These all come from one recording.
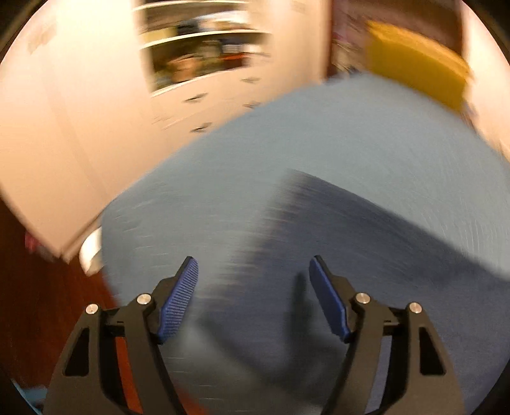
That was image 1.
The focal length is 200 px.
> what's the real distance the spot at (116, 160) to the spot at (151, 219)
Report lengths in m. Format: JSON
{"estimate_m": 0.923}
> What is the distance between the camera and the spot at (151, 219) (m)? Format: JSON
{"estimate_m": 0.222}
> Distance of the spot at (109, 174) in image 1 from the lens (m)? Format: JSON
{"estimate_m": 0.857}
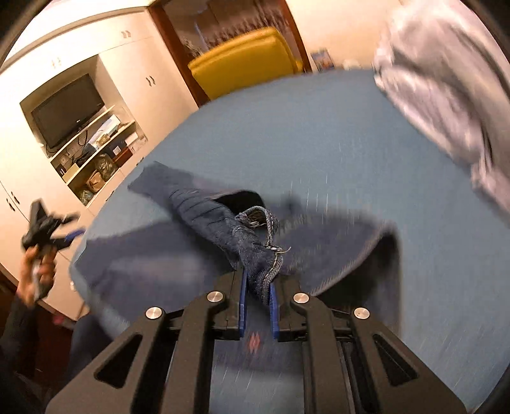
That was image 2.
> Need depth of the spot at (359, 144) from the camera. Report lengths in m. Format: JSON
{"estimate_m": 0.396}
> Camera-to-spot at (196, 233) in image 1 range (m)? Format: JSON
{"estimate_m": 0.206}
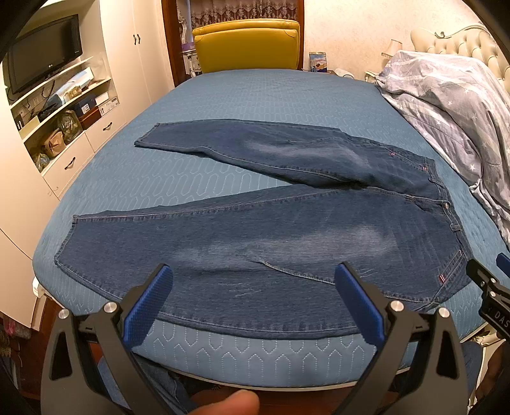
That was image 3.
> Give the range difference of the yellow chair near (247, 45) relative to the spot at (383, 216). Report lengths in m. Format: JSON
{"estimate_m": 0.807}
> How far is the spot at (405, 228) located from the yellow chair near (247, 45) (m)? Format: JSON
{"estimate_m": 1.571}
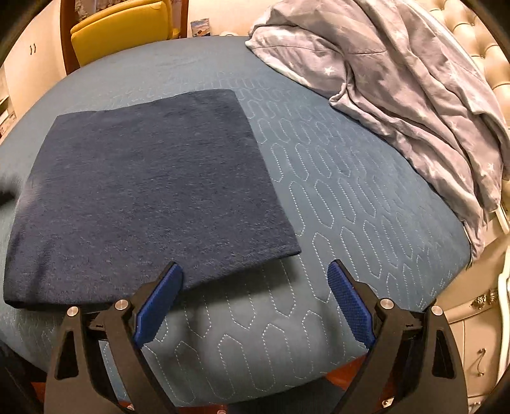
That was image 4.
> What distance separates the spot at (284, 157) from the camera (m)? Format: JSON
{"estimate_m": 0.236}
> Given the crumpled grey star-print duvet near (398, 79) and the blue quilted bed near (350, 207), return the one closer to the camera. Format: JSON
{"estimate": "blue quilted bed"}
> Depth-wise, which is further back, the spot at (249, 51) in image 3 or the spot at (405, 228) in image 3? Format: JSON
{"estimate": "spot at (249, 51) in image 3"}
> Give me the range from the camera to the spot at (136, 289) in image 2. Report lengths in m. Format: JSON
{"estimate_m": 0.313}
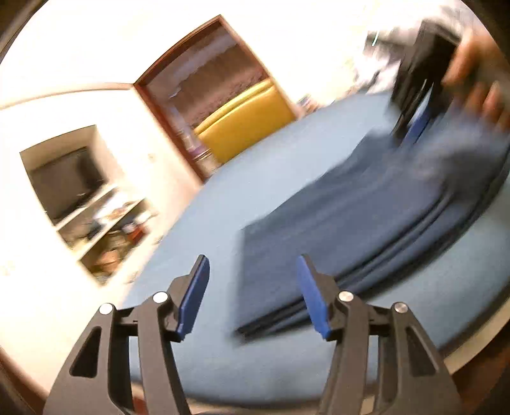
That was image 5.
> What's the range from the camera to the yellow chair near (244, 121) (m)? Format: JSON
{"estimate_m": 1.648}
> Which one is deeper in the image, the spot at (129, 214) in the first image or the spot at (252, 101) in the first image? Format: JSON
{"estimate": "spot at (252, 101) in the first image"}
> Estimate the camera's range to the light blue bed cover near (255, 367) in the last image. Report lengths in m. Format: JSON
{"estimate_m": 0.174}
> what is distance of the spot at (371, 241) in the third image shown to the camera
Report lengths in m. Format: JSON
{"estimate_m": 0.301}
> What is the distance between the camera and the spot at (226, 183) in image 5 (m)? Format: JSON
{"estimate_m": 1.026}
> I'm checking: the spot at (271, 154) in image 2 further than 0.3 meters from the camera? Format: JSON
{"estimate": true}
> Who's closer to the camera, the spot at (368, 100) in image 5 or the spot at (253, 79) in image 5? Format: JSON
{"estimate": "spot at (368, 100) in image 5"}
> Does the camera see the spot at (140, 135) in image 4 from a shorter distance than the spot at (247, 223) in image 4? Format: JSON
{"estimate": false}
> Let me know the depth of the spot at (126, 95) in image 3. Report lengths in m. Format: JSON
{"estimate_m": 1.435}
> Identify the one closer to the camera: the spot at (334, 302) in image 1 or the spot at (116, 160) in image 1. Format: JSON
{"estimate": "spot at (334, 302) in image 1"}
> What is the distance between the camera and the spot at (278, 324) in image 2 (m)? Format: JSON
{"estimate_m": 0.068}
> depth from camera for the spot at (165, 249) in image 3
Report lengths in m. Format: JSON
{"estimate_m": 0.315}
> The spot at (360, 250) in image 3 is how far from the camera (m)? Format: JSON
{"estimate_m": 0.295}
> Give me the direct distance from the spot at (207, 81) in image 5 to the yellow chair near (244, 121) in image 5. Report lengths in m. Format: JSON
{"estimate_m": 1.722}
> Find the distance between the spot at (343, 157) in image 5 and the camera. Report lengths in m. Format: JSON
{"estimate_m": 0.507}
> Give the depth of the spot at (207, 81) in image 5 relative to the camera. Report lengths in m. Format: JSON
{"estimate_m": 2.635}
